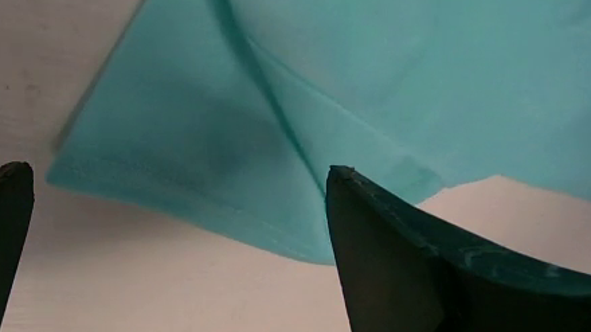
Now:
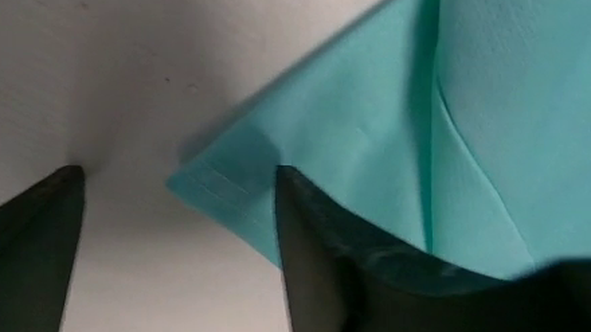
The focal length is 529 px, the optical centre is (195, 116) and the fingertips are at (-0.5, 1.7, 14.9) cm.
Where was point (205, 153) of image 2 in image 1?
[69, 141]
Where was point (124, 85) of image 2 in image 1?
out of view
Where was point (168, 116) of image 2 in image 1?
[22, 119]
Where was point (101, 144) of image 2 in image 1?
out of view
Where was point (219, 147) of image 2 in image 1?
[79, 131]
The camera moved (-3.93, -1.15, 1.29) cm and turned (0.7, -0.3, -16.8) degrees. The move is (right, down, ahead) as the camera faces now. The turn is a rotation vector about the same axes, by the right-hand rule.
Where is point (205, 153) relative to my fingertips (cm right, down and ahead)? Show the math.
In image 1: (69, 141)
Lens distortion: small
Corrected for the turn = (69, 141) rotated by (-0.7, 0.3, 16.8) degrees = (69, 110)
Disparity in x = 69 - 205 = -136 px
Pixels from centre = 69 - 195 = -126 px
Depth = (focal length * move right - pixels from centre * move ahead) / disparity = (529 * (-3.93) - (-126) * 1.29) / (-136) = (-2078.97 - (-162.54)) / (-136) = -1916.43 / (-136) = 14.1 cm
Right of the camera = (x - centre x) * depth / focal length = (205 - 195) * 14.1 / 529 = 0.3 cm
Down from the camera = (y - centre y) * depth / focal length = (153 - 116) * 14.1 / 529 = 1.0 cm
Offset = (right, down, depth) - fingertips = (0.3, 1.0, 14.1) - (-0.5, 1.7, 14.9) = (0.8, -0.7, -0.8) cm
If I closed now, would that point be between the fingertips? maybe
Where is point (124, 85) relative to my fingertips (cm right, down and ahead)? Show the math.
In image 1: out of view, so can't triangulate
Estimated depth ~ 13.0 cm
Right of the camera = (x - centre x) * depth / focal length = (124 - 195) * 13.0 / 529 = -1.7 cm
Down from the camera = (y - centre y) * depth / focal length = (85 - 116) * 13.0 / 529 = -0.8 cm
Offset = (right, down, depth) - fingertips = (-1.7, -0.8, 13.0) - (-0.5, 1.7, 14.9) = (-1.2, -2.5, -1.9) cm
If I closed now, would that point be between the fingertips? no
